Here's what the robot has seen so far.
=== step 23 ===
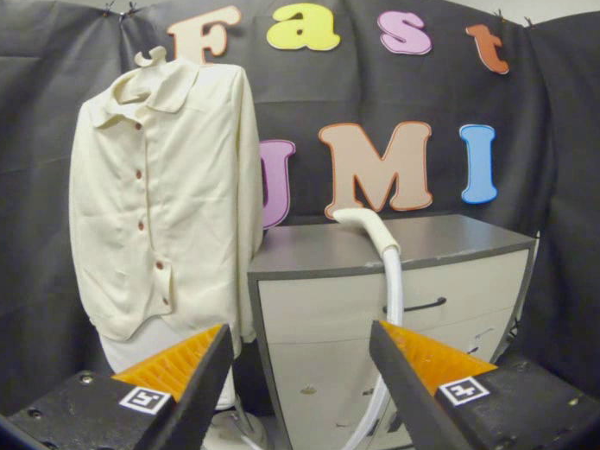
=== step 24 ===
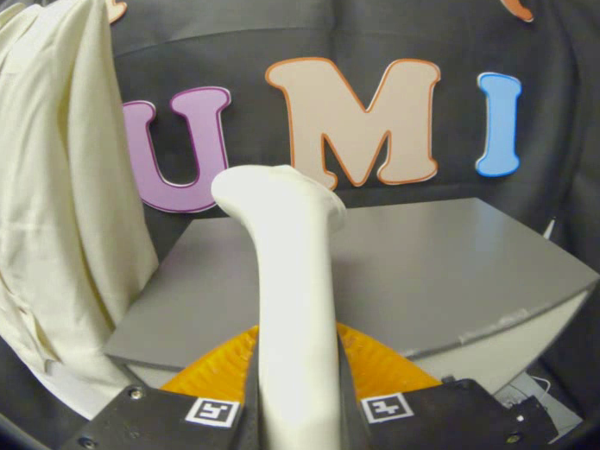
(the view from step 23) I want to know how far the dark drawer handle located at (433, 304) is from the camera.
Depth: 16.4 inches.
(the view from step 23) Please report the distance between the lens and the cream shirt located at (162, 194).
Roughly 17.2 inches from the viewpoint.
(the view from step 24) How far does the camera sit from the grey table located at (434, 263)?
Estimated at 11.4 inches.
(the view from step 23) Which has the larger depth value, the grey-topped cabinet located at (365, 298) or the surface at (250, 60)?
The surface at (250, 60) is more distant.
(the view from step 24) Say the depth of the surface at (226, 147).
I'd say 20.7 inches.
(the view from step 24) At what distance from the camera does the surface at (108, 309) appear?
Depth: 9.0 inches.
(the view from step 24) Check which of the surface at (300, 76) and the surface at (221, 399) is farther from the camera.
The surface at (300, 76), by depth.
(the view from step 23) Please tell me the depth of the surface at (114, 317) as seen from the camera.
18.7 inches.
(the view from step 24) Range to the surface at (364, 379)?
3.4 inches from the camera.
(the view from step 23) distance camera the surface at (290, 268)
Close to 16.6 inches.
